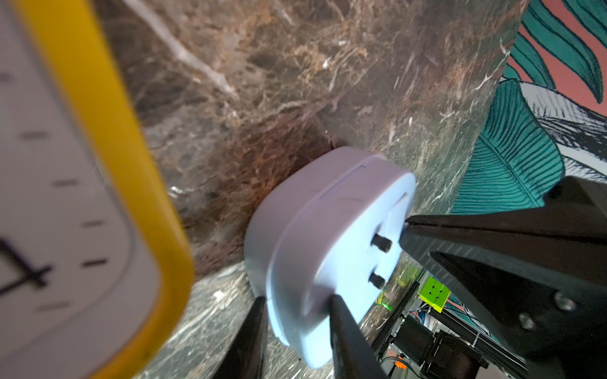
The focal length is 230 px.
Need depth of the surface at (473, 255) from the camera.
Around 11.3 cm
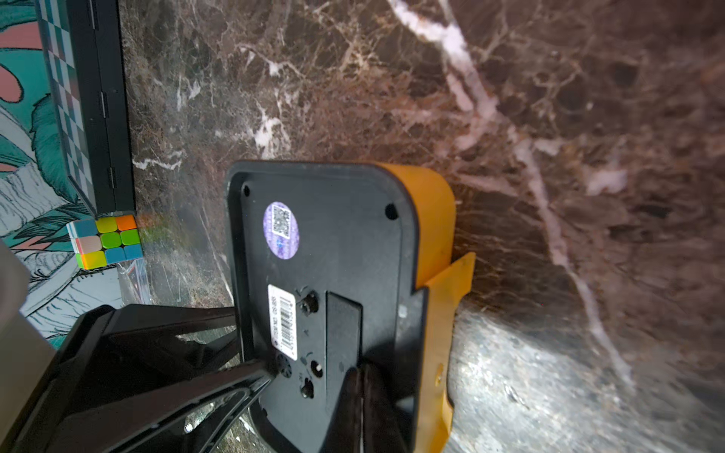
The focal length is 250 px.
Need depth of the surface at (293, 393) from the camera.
Around 12.6 cm
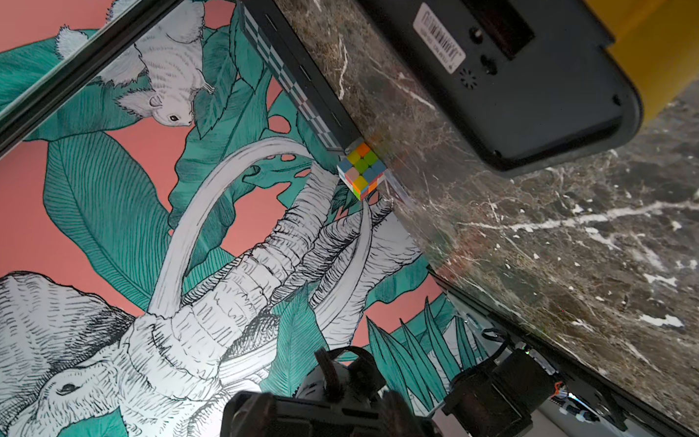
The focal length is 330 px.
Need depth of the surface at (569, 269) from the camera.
Around 28.7 cm
